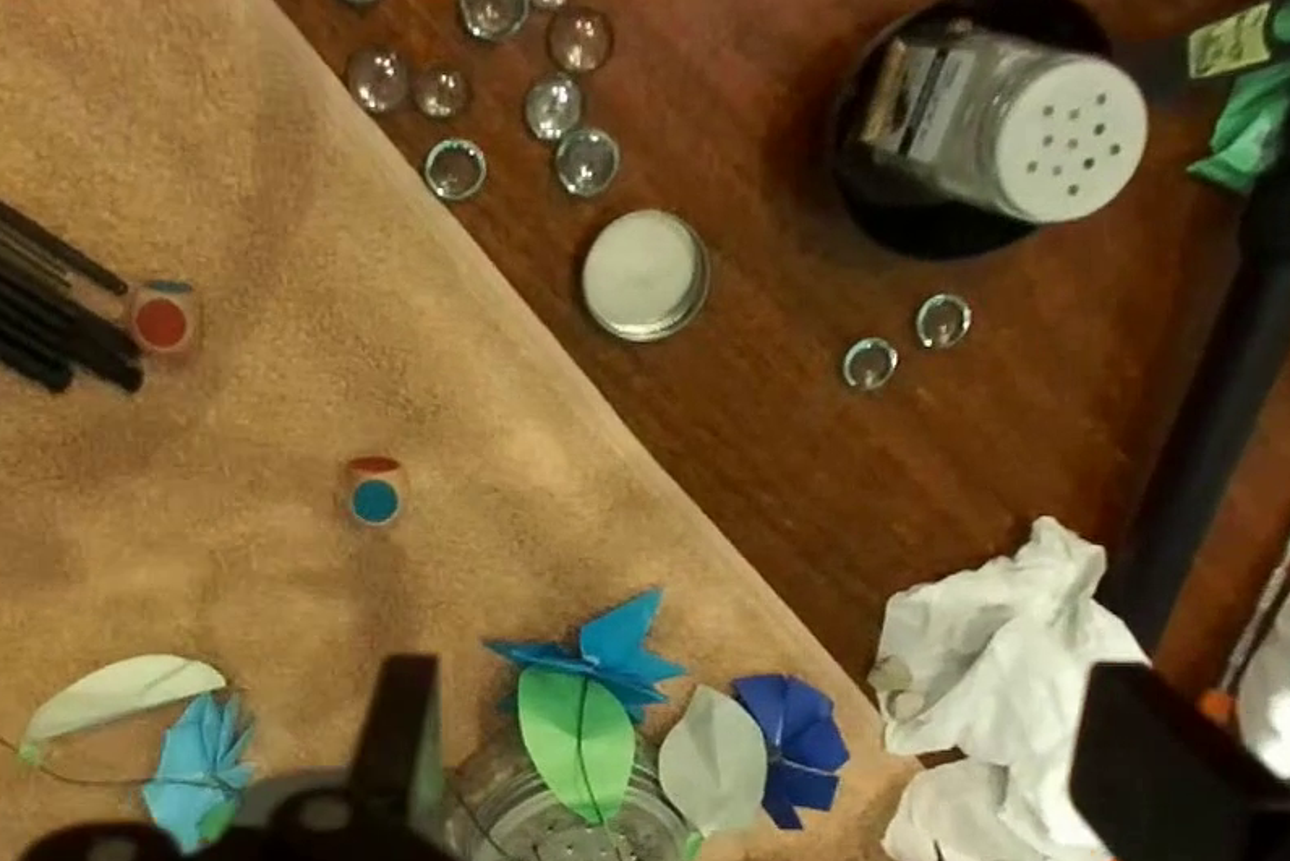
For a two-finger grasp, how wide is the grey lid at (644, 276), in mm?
45 millimeters
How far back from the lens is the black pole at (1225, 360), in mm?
425 millimeters
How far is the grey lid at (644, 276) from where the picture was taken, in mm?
412 millimeters
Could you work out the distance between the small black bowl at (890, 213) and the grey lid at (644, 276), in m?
0.083 meters
